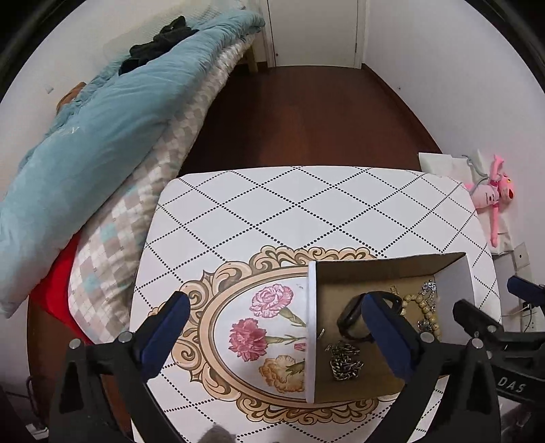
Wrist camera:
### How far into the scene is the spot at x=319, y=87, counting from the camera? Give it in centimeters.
~126.6cm

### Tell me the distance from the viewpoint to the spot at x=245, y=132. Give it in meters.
~1.044m

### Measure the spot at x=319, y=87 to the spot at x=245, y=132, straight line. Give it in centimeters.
~76.2cm

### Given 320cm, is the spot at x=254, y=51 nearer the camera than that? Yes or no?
yes

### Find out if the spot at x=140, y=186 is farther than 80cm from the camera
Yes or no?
no

